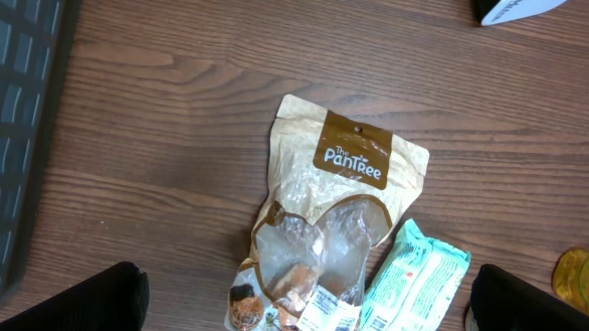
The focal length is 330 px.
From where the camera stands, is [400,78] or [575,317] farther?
[400,78]

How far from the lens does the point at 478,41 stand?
0.327 metres

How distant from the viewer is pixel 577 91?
0.335 m

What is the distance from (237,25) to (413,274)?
0.286 m

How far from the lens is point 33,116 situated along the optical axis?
0.252 meters

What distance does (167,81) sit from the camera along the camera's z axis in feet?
1.007

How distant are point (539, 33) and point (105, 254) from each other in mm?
485

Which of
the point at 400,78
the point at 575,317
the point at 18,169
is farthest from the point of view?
the point at 400,78

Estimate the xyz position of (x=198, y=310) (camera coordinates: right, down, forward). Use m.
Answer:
(-0.091, 0.138, 0.311)

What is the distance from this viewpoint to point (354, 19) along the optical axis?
31.9 centimetres

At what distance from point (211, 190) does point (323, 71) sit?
0.513 feet

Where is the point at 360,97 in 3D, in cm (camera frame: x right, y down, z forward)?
(6.5, -6.7, 32.0)

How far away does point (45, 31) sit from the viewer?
24.7 centimetres

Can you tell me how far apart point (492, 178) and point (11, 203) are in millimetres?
425

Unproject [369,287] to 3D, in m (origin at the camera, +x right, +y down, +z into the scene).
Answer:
(0.072, 0.116, 0.309)

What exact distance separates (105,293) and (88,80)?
288 millimetres

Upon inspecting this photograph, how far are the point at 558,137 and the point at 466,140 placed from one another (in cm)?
10.2

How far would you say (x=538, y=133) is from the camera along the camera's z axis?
33.3cm

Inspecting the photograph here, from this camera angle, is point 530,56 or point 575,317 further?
point 530,56

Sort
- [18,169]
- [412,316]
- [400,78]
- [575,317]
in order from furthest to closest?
[400,78]
[412,316]
[18,169]
[575,317]

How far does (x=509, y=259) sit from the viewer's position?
33.2 centimetres

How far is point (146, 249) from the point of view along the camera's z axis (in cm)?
30.7

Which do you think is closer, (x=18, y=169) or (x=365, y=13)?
(x=18, y=169)
